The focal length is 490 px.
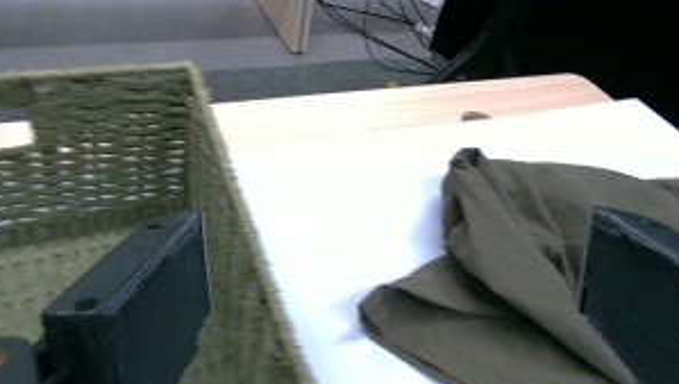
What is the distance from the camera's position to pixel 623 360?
86 mm

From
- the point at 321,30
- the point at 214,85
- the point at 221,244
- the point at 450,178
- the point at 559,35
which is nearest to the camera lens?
the point at 221,244

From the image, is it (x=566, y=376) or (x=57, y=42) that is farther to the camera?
(x=57, y=42)

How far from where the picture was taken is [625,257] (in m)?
0.085

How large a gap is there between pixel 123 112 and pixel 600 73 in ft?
4.473

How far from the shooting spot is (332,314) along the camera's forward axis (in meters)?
0.332

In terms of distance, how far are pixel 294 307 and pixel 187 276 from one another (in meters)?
0.249

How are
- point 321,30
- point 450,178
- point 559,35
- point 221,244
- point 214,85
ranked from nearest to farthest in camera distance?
point 221,244
point 450,178
point 559,35
point 214,85
point 321,30

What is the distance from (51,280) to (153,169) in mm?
93

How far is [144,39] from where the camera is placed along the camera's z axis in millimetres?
1759

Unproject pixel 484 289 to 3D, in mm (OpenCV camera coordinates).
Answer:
(107, 72, 356)

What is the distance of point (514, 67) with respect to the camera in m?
1.586

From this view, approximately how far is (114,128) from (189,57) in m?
1.538

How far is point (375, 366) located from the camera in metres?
0.311

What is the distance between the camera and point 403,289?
330mm

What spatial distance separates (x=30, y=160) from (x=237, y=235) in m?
0.149

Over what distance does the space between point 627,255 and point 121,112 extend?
0.287 m

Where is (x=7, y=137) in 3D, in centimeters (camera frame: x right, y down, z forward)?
(-27.7, -4.5, 42.0)

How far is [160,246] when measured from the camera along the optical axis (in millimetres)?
82

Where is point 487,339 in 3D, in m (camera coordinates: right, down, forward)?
(0.101, 0.101, 0.330)

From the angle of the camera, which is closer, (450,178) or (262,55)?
(450,178)

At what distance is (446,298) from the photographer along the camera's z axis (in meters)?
0.331

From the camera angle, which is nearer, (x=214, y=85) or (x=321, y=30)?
(x=214, y=85)
